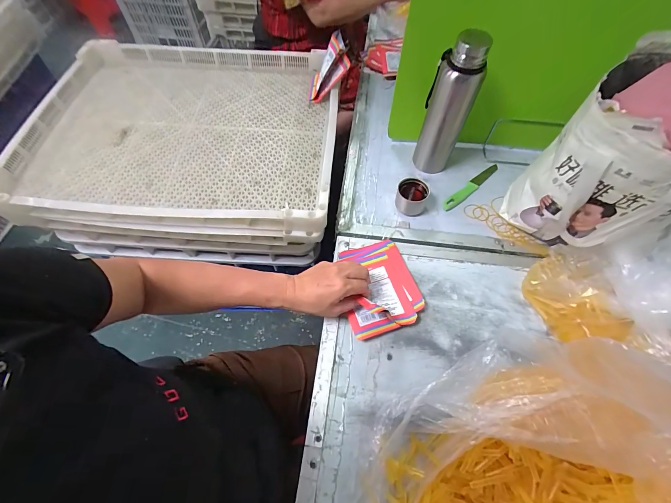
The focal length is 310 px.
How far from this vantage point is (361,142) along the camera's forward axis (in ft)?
2.389

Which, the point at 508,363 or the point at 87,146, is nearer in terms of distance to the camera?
the point at 508,363

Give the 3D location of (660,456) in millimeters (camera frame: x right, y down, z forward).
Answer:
(323, 204, 309)

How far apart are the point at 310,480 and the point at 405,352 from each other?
226mm

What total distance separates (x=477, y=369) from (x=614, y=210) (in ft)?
0.998

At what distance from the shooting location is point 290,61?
2.551ft

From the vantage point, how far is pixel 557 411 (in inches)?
14.93

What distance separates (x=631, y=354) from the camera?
0.943 ft

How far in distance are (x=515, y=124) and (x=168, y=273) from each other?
731 mm

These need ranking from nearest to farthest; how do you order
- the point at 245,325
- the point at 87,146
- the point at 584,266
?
1. the point at 584,266
2. the point at 87,146
3. the point at 245,325

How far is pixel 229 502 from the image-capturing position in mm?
354

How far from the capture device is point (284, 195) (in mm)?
632

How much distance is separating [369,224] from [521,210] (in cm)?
28.2

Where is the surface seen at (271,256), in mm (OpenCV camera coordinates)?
(-156, 12, 755)

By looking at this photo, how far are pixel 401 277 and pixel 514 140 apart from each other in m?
0.438

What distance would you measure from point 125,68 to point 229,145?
15.46 inches

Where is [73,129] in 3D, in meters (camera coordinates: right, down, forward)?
(-0.583, -0.271, 0.693)

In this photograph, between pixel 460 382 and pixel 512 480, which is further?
pixel 460 382

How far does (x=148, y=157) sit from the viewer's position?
66.2cm

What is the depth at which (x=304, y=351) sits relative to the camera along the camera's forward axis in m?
0.640

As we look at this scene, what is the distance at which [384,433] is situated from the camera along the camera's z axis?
0.422 m

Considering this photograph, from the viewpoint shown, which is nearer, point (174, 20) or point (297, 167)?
point (297, 167)

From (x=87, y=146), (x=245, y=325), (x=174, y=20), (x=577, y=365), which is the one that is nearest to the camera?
(x=577, y=365)
